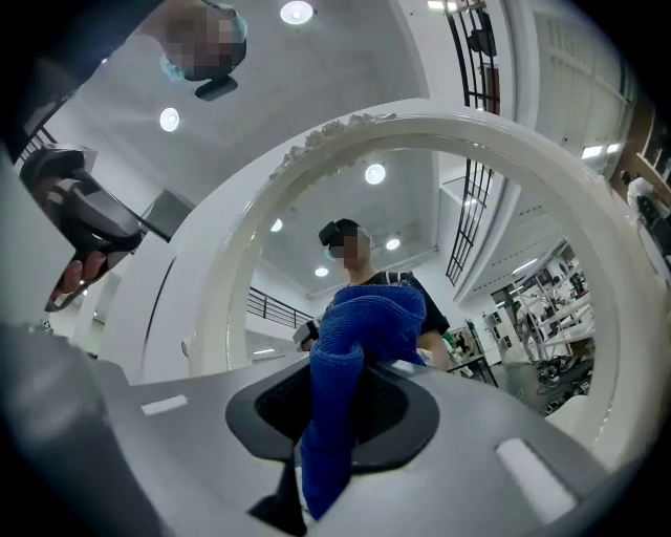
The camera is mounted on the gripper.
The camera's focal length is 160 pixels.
In terms of distance from the camera, by what margin does point column 386, row 192 exceed point column 236, row 341? (in cm) Answer in a sentence. I'd say 413.7 cm.
In terms of distance from the camera, by what margin does point column 204, row 181 exceed point column 419, row 145? (in cm) Answer in a sentence. I'd say 272.0 cm.
In terms of distance from the camera, by what margin does point column 360, row 142 exceed point column 238, row 281? (in cm) Answer in a sentence. I'd say 5.1 cm.
